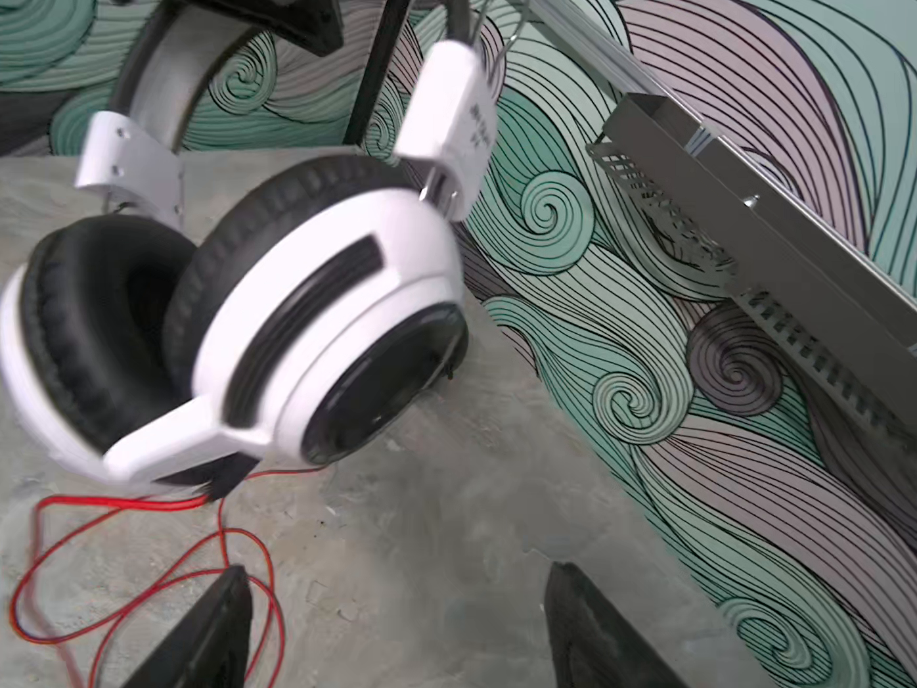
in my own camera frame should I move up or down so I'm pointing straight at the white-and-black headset Shift up.
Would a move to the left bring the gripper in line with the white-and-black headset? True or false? true
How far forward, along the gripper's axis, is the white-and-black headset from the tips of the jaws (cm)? 4.0 centimetres ahead.
